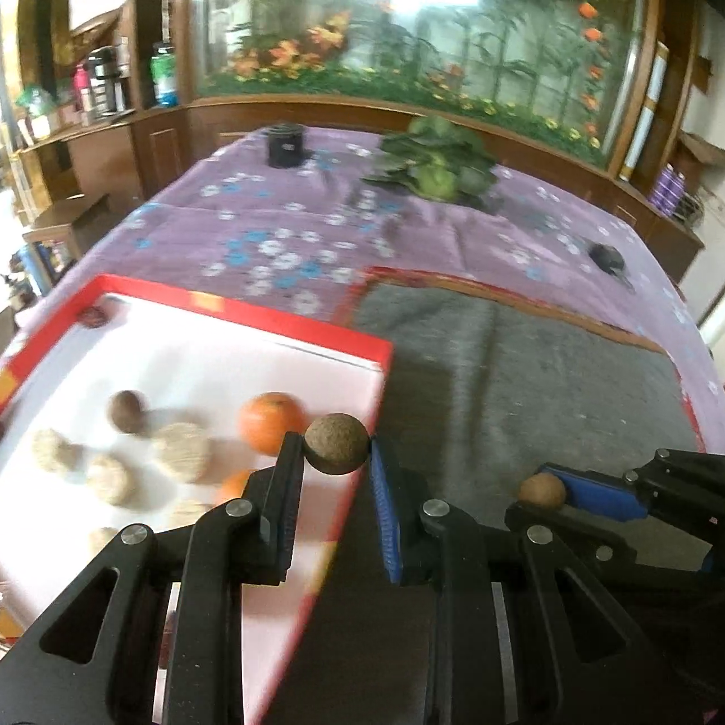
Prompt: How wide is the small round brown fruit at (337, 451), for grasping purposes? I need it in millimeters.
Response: 23 millimeters

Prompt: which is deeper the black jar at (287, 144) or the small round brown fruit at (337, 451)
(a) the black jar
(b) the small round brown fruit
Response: (a)

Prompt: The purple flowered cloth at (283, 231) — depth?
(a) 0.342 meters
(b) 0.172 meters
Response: (a)

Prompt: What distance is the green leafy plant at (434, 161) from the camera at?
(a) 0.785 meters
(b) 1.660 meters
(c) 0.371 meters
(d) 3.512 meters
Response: (c)

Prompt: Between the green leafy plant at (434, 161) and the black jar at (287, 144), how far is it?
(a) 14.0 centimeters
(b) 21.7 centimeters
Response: (b)

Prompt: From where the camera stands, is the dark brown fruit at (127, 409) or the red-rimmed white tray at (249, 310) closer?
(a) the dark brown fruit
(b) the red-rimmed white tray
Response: (a)

